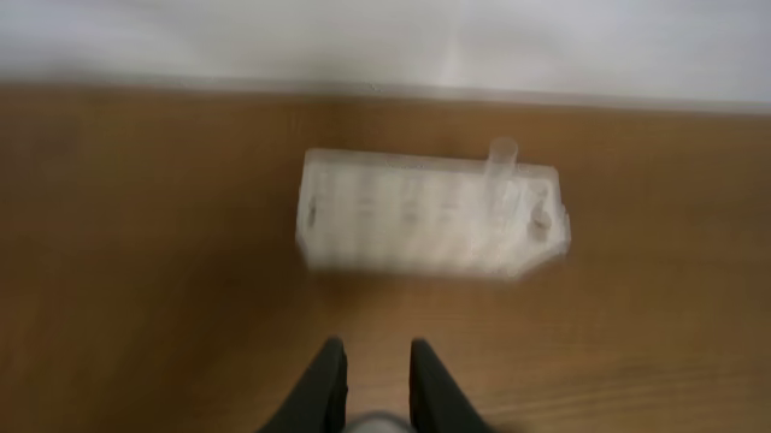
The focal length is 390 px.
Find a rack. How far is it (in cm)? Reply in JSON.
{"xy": [410, 229], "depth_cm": 26.1}
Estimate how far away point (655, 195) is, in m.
0.376
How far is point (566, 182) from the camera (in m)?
0.375
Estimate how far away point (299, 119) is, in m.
0.380
